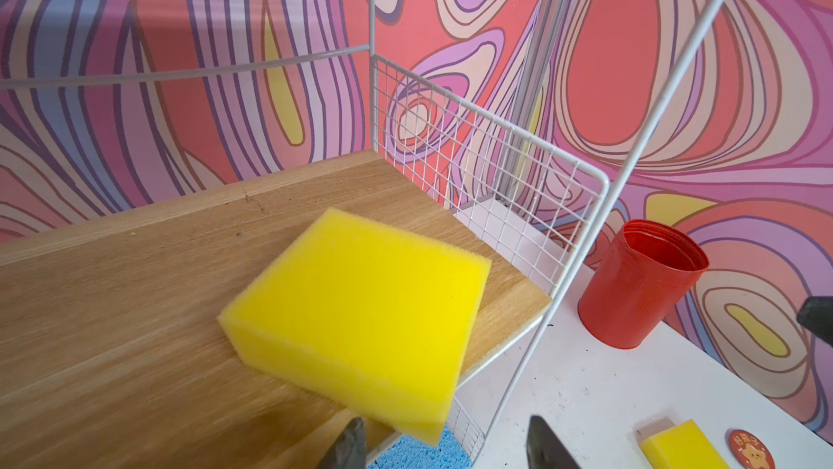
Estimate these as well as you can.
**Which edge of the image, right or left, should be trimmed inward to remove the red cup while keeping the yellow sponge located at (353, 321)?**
right

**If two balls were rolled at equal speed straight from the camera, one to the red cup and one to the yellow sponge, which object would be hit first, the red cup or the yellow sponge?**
the yellow sponge

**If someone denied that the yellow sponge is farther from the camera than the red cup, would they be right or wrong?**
right

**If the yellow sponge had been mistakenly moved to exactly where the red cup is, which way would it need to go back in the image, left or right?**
left

